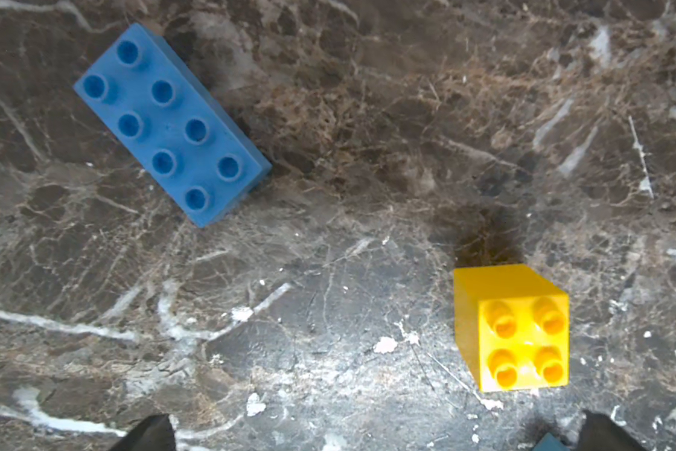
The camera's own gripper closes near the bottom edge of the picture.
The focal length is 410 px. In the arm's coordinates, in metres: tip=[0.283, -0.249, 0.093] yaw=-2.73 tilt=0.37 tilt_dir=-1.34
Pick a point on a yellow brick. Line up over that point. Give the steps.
Yellow brick: at (509, 307)
Spot straight below the gripper: (361, 314)
Gap right in the picture ≈ 0.050 m
Gap up in the picture ≈ 0.015 m
Picture right, in the arm's axes = (cos(yaw), sin(yaw)) = (cos(-2.73), sin(-2.73)) = (-0.916, -0.400)
Picture up, in the arm's axes = (-sin(yaw), cos(yaw)) = (0.400, -0.916)
Move = gap right * picture right + gap up * picture up = 0.050 * (-0.916, -0.400) + 0.015 * (0.400, -0.916) = (-0.040, -0.034) m
New position = tip + move = (0.283, -0.249) + (-0.040, -0.034) = (0.243, -0.283) m
Distance to move = sqrt((-0.040)^2 + (-0.034)^2) = 0.052 m
Lined up already (within 0.02 m)? 0.052 >= 0.02, so no
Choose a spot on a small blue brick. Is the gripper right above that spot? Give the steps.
Small blue brick: at (139, 85)
Spot straight below the gripper: (361, 314)
Gap right in the picture ≈ -0.078 m
Gap up in the picture ≈ 0.087 m
Picture right, in the arm's axes = (cos(yaw), sin(yaw)) = (cos(-2.73), sin(-2.73)) = (-0.916, -0.400)
Picture up, in the arm's axes = (-sin(yaw), cos(yaw)) = (0.400, -0.916)
Move = gap right * picture right + gap up * picture up = -0.078 * (-0.916, -0.400) + 0.087 * (0.400, -0.916) = (0.106, -0.048) m
New position = tip + move = (0.283, -0.249) + (0.106, -0.048) = (0.389, -0.297) m
Distance to move = sqrt(0.106^2 + (-0.048)^2) = 0.116 m
Lined up (within 0.02 m)? 0.116 >= 0.02, so no
